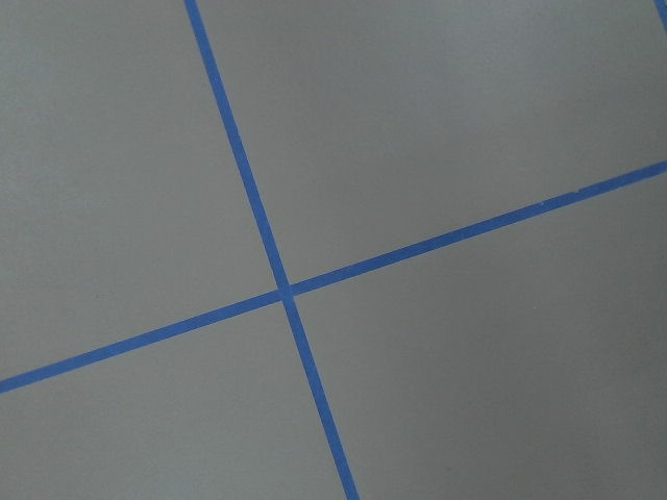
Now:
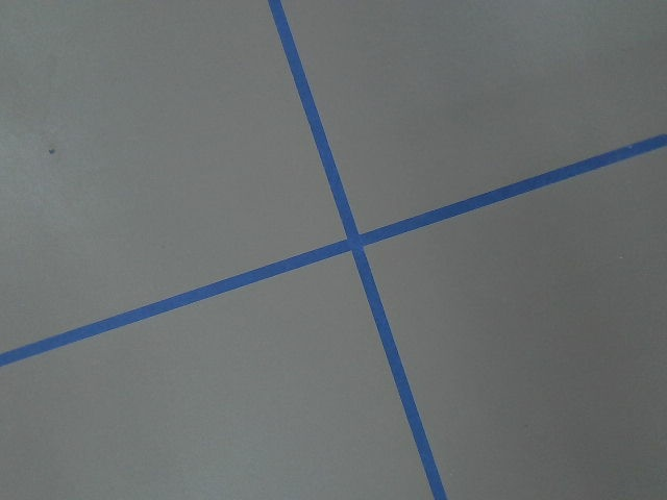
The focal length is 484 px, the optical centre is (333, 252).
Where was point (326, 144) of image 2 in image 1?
[258, 198]
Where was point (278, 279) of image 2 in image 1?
[211, 329]
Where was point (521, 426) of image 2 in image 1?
[443, 468]
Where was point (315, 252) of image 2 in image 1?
[247, 302]
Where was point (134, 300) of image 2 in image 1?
[68, 350]
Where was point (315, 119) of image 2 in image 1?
[248, 174]
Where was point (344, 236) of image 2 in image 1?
[275, 287]
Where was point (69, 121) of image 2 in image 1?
[5, 173]
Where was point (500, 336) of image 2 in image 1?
[423, 382]
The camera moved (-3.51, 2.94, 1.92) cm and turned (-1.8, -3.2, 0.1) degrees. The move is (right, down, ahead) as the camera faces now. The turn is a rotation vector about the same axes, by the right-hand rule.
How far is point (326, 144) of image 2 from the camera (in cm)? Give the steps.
In image 1: (258, 198)
Lens distortion: small
Without the rotation = (258, 198) rotated by (1.8, 3.2, -0.1) degrees = (285, 183)
Disparity in x = 285 - 326 = -41 px
Pixels from centre = 285 - 333 = -48 px
Depth = (focal length * move right - pixels from centre * move ahead) / disparity = (484 * (-3.51) - (-48) * 1.92) / (-41) = (-1698.84 - (-92.16)) / (-41) = -1606.68 / (-41) = 39.2 cm
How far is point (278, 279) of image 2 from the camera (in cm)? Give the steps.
In image 1: (211, 329)
Lens distortion: small
Without the rotation = (211, 329) rotated by (1.8, 3.2, -0.1) degrees = (240, 313)
Disparity in x = 240 - 278 = -38 px
Pixels from centre = 240 - 333 = -93 px
Depth = (focal length * move right - pixels from centre * move ahead) / disparity = (484 * (-3.51) - (-93) * 1.92) / (-38) = (-1698.84 - (-178.56)) / (-38) = -1520.28 / (-38) = 40.0 cm
